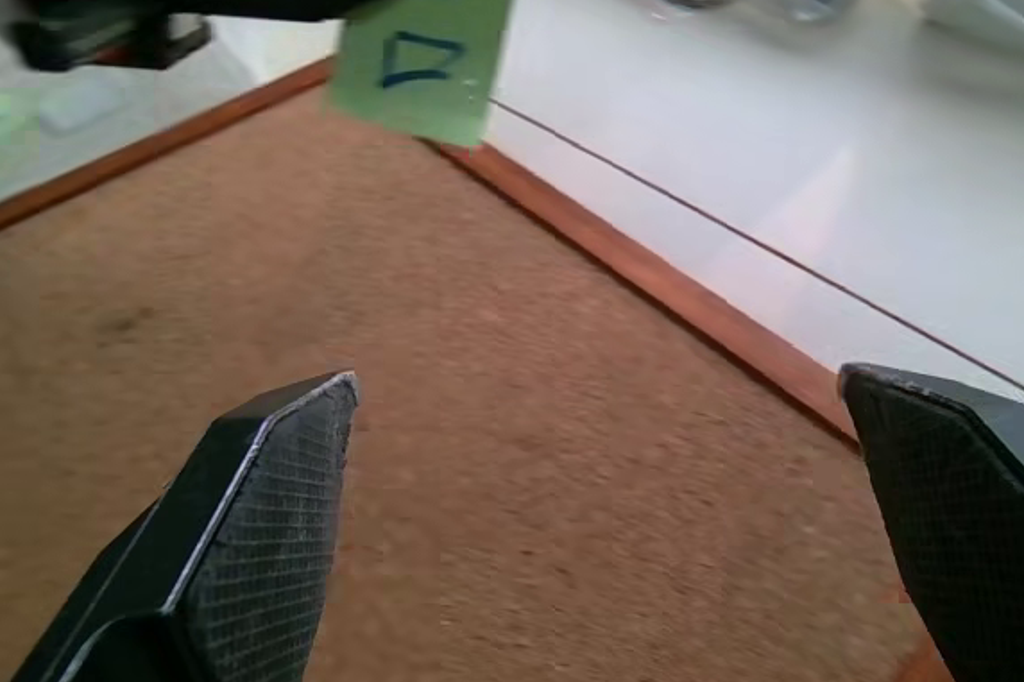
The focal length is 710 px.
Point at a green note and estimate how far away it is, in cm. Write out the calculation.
Location: (418, 59)
Opposite edges: (360, 12), (502, 33)
Span in pixels = √((502 − 360)² + (33 − 12)²) = 144 px
Real span ≈ 4.3 cm
Distance from the camera = focal length × real span ÷ span in pixels = 710 × 4.3 ÷ 144 = 21.2 cm
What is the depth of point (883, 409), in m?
0.092
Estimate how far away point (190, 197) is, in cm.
32.6
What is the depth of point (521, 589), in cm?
19.8
